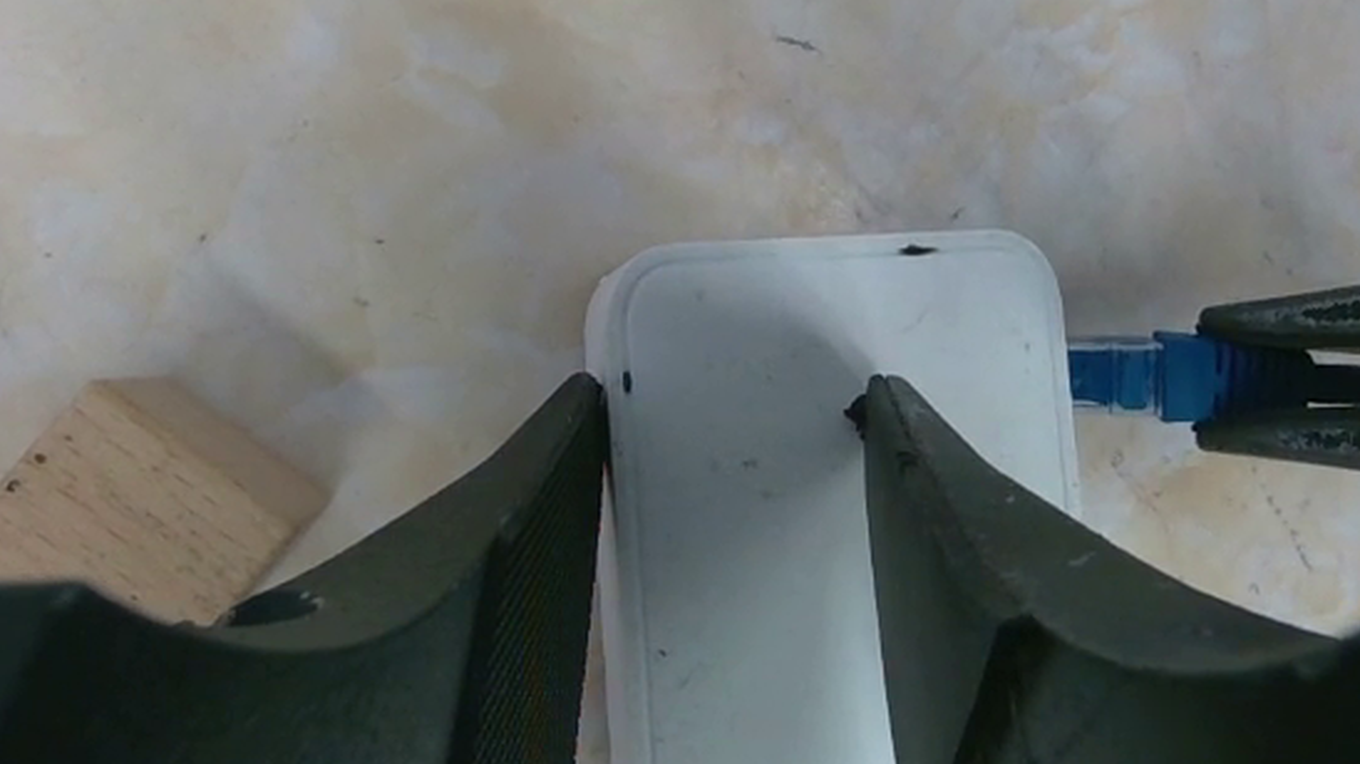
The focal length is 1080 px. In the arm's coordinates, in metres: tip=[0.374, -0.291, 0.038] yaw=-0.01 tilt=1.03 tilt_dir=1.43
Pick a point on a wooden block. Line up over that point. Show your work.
Wooden block: at (140, 504)
Going straight down, the gripper lands at: (739, 402)
Offset right in the picture ~ -0.073 m
Offset up in the picture ~ -0.013 m
Picture right, in the arm's axes = (cos(yaw), sin(yaw)) = (cos(-0.01), sin(-0.01)) = (1.000, -0.010)
Picture up, in the arm's axes = (-sin(yaw), cos(yaw)) = (0.010, 1.000)
Move = offset right * picture right + offset up * picture up = -0.073 * (1.000, -0.010) + (-0.013) * (0.010, 1.000) = (-0.073, -0.012) m
Target = tip + move = (0.374, -0.291) + (-0.073, -0.012) = (0.301, -0.303) m
Distance to move = sqrt((-0.073)**2 + (-0.012)**2) = 0.074 m
Lined up before the move (within 0.02 m)? 0.074 >= 0.02, so no
